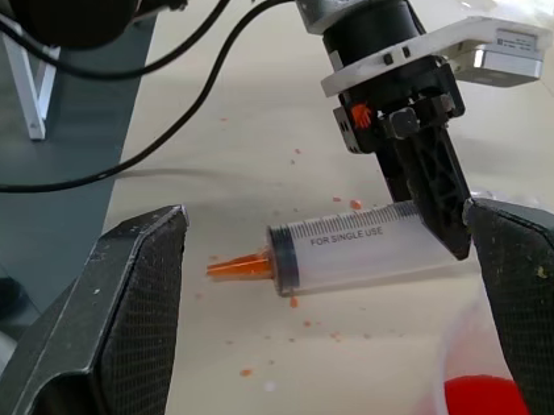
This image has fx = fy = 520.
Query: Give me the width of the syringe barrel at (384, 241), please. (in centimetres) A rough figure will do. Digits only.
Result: 4
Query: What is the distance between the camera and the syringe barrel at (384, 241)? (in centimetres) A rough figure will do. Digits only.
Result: 27
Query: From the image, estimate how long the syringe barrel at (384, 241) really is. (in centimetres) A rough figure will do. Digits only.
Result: 8
